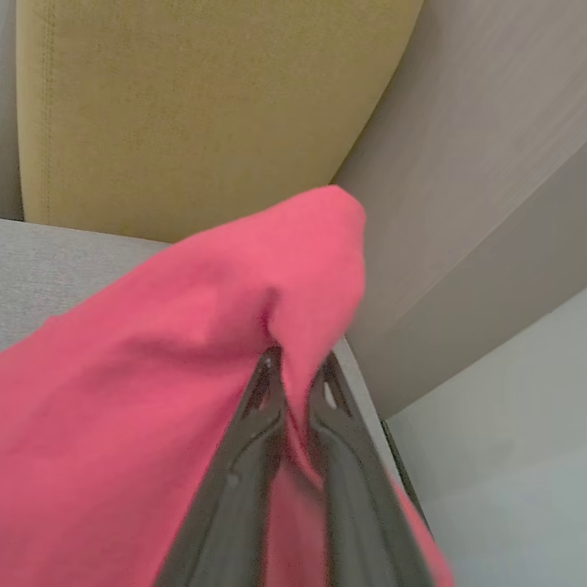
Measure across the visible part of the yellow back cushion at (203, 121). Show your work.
Real span ≈ 31.0 cm
Edges: (18, 121), (367, 121)
Apparent span = 367 - 18 = 349 px
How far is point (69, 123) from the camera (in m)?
0.324
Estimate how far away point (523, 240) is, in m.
0.311
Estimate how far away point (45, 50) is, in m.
0.286
